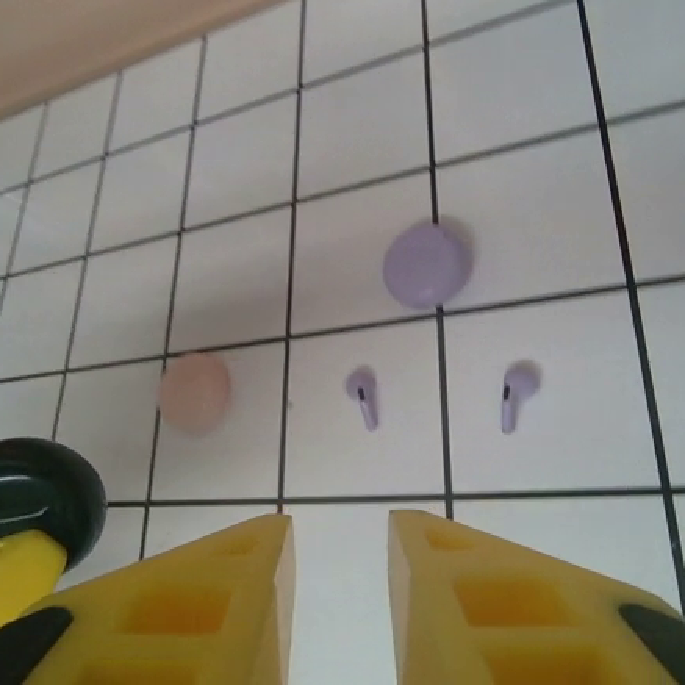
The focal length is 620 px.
Q: If a vertical crop line were drawn between the pink round disc at (x=194, y=391) and the lilac earbud at (x=362, y=383), which side, right or left, should you keep to retain the lilac earbud at (x=362, y=383)?
A. left
B. right
A: B
Q: From the viewpoint of someone facing the lens, which side is the lilac earbud at (x=362, y=383) on when compared to the pink round disc at (x=194, y=391), left or right?
A. left
B. right
A: A
Q: To close the horizontal gap between the lilac round disc at (x=427, y=263) and the gripper by moving only the lilac round disc at (x=427, y=263), should it be shifted right or left?
A. left
B. right
A: A
